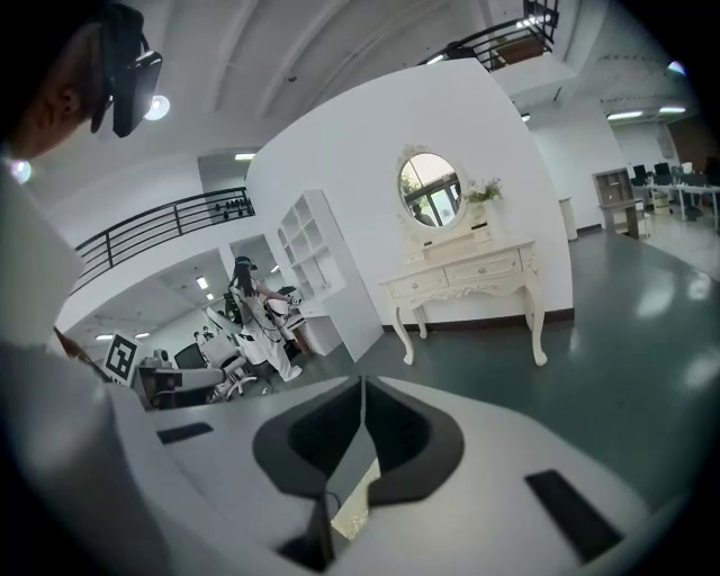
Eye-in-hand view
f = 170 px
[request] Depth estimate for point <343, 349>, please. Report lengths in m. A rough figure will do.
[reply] 2.3 meters.
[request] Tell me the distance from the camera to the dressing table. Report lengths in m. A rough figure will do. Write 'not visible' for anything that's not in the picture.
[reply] 0.9 meters.
